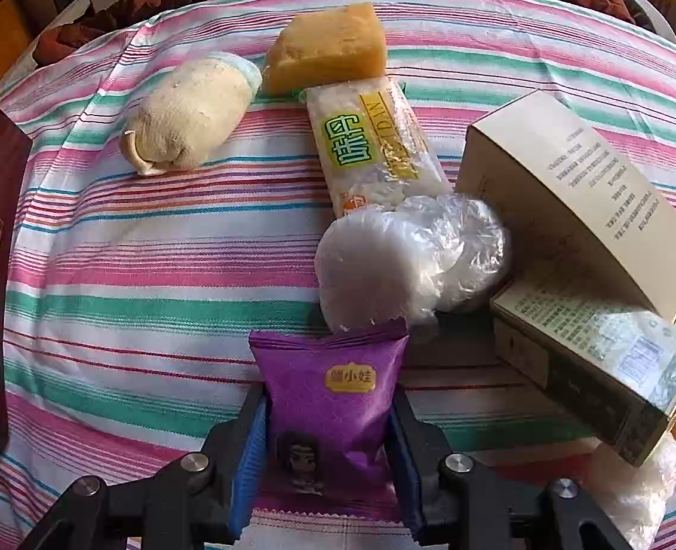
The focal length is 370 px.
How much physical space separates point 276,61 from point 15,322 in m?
0.222

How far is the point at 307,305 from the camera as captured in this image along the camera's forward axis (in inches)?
5.67

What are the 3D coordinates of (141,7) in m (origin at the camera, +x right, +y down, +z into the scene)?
(-0.254, -0.361, 0.338)

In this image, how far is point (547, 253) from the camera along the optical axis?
0.111 metres

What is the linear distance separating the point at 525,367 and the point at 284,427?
0.082 m

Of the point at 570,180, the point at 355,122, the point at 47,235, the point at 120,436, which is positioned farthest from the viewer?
the point at 47,235

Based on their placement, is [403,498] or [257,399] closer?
[403,498]

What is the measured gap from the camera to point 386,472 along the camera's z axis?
9.4cm

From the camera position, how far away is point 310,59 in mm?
173

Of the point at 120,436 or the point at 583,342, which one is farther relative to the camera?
the point at 120,436

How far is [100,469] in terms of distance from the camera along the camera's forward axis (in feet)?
0.388

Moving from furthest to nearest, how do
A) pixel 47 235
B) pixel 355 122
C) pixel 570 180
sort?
1. pixel 47 235
2. pixel 355 122
3. pixel 570 180

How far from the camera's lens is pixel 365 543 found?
0.338ft

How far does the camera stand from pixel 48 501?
0.366 feet

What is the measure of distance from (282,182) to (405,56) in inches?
5.06

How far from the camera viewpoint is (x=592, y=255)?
9.5cm

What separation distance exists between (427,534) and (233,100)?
19.1 cm

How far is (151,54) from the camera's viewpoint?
10.35 inches

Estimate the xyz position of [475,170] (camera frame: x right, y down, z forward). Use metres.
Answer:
(0.051, -0.039, 0.125)

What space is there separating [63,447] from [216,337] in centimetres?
10.0

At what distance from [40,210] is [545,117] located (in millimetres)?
295

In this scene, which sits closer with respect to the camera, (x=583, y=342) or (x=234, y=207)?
(x=583, y=342)

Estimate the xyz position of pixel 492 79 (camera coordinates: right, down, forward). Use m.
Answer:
(0.099, -0.126, 0.196)
